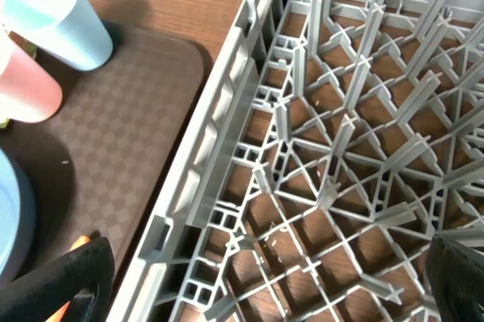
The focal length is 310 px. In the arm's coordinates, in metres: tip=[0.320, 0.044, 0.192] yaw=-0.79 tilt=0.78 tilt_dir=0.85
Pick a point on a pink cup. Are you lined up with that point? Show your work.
Pink cup: pixel (17, 92)
Spot straight below the gripper: (287, 262)
Gap right in the image ≈ -0.252 m
Gap up in the image ≈ 0.150 m
Image right, in the arm's axes = (cos(yaw), sin(yaw)) = (cos(-0.79), sin(-0.79)) = (0.704, -0.710)
Image up, in the arm's axes = (-sin(yaw), cos(yaw)) = (0.710, 0.704)
Move = gap right × image right + gap up × image up = -0.252 × (0.704, -0.710) + 0.150 × (0.710, 0.704) = (-0.071, 0.285) m
New position = tip + move = (0.320, 0.044) + (-0.071, 0.285) = (0.249, 0.329) m
Distance to move = √((-0.071)² + 0.285²) = 0.294 m
Lined up (within 0.02 m)? 0.294 ≥ 0.02, so no
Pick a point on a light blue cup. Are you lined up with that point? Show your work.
Light blue cup: pixel (46, 11)
Spot straight below the gripper: (287, 262)
Gap right in the image ≈ -0.251 m
Gap up in the image ≈ 0.249 m
Image right, in the arm's axes = (cos(yaw), sin(yaw)) = (cos(-0.79), sin(-0.79)) = (0.704, -0.710)
Image up, in the arm's axes = (-sin(yaw), cos(yaw)) = (0.710, 0.704)
Move = gap right × image right + gap up × image up = -0.251 × (0.704, -0.710) + 0.249 × (0.710, 0.704) = (0.000, 0.354) m
New position = tip + move = (0.320, 0.044) + (0.000, 0.354) = (0.320, 0.398) m
Distance to move = √(0.000² + 0.354²) = 0.354 m
Lined up (within 0.02 m)? 0.354 ≥ 0.02, so no
